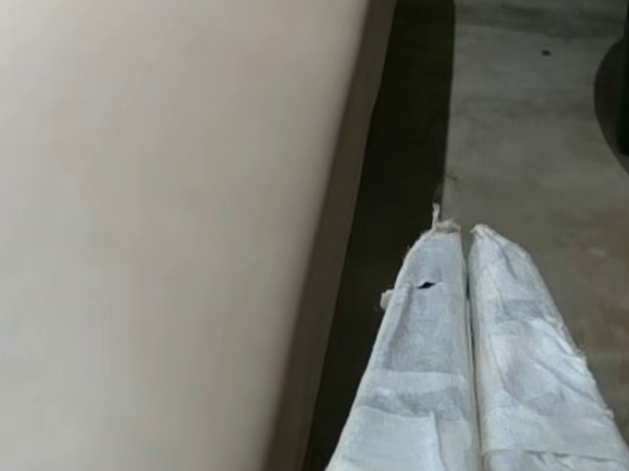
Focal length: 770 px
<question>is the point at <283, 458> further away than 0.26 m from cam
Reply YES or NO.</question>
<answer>YES.</answer>
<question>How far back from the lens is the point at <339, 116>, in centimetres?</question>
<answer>Roughly 63.5 cm.</answer>
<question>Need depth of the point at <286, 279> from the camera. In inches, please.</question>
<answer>About 18.9 in from the camera.</answer>
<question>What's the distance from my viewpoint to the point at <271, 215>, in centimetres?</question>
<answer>It's about 51.6 cm away.</answer>
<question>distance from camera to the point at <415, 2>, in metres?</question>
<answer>I'd estimate 1.704 m.</answer>
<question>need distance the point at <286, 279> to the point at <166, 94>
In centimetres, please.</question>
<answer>Estimated: 21.6 cm.</answer>
